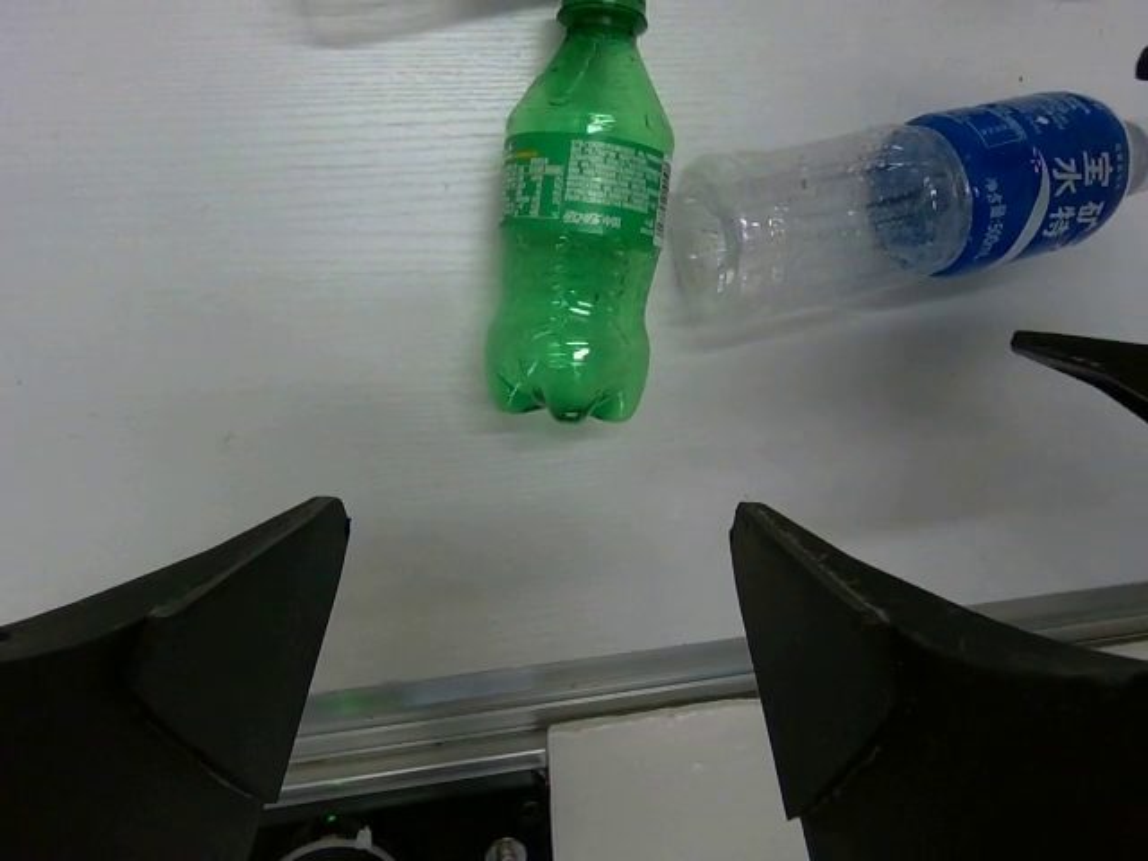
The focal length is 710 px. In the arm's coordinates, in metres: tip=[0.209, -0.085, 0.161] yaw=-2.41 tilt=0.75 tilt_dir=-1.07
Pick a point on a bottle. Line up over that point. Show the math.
Bottle: pixel (587, 153)
Going straight down, the gripper lands at: (475, 421)
Error right in the picture: about 0.033 m
Error up in the picture: about 0.097 m
Picture right, in the arm's axes = (cos(yaw), sin(yaw)) = (cos(-2.41), sin(-2.41)) = (-0.744, -0.668)
Picture up, in the arm's axes = (-sin(yaw), cos(yaw)) = (0.668, -0.744)
Move = error right * picture right + error up * picture up = 0.033 * (-0.744, -0.668) + 0.097 * (0.668, -0.744) = (0.040, -0.094) m
New position = tip + move = (0.209, -0.085) + (0.040, -0.094) = (0.249, -0.179) m
Distance to move = sqrt(0.040^2 + (-0.094)^2) = 0.102 m
Lined up before moving (within 0.02 m)? 0.102 >= 0.02, so no
